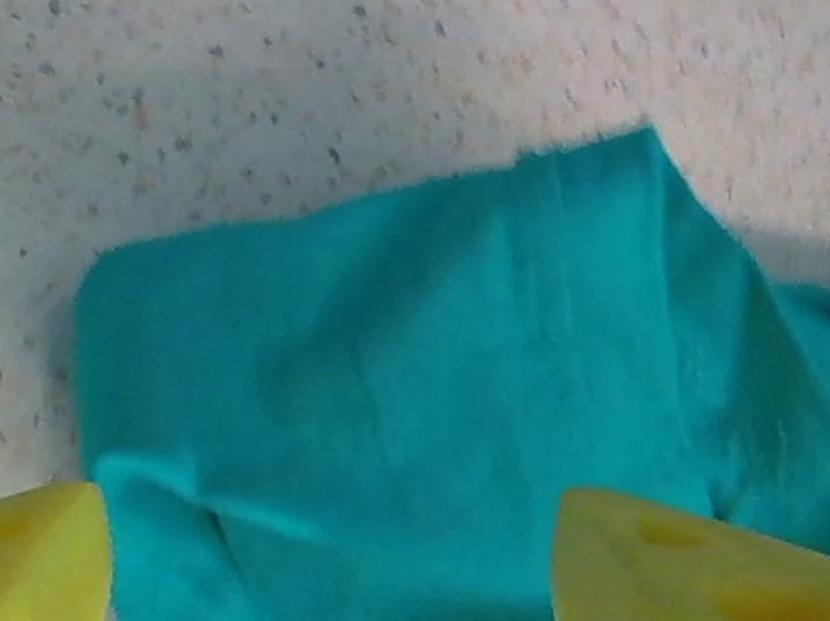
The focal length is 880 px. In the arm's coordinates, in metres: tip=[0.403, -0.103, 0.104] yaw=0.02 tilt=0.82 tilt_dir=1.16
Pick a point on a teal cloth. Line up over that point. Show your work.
Teal cloth: at (345, 408)
Where the gripper would land: (203, 502)
Offset right in the image: about 0.021 m
Offset up in the image: about 0.015 m
Image right, in the arm's axes = (cos(yaw), sin(yaw)) = (cos(0.02), sin(0.02)) = (1.000, 0.020)
Image up, in the arm's axes = (-sin(yaw), cos(yaw)) = (-0.020, 1.000)
Move = offset right * image right + offset up * image up = 0.021 * (1.000, 0.020) + 0.015 * (-0.020, 1.000) = (0.021, 0.015) m
New position = tip + move = (0.403, -0.103) + (0.021, 0.015) = (0.424, -0.088) m
Length of the move = sqrt(0.021^2 + 0.015^2) = 0.026 m
Lined up already (within 0.02 m)? 0.026 >= 0.02, so no
